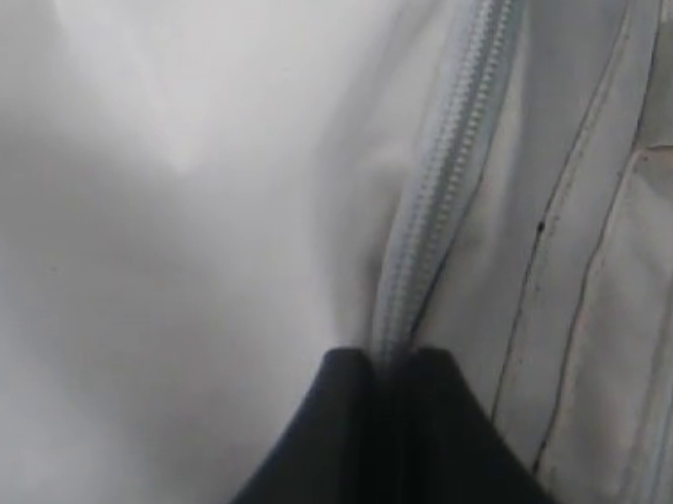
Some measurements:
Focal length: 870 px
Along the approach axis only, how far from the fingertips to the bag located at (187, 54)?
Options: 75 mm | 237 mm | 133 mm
133 mm
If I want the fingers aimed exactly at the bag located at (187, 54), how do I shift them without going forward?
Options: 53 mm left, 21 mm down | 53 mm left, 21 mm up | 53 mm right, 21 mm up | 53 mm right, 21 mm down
53 mm left, 21 mm up
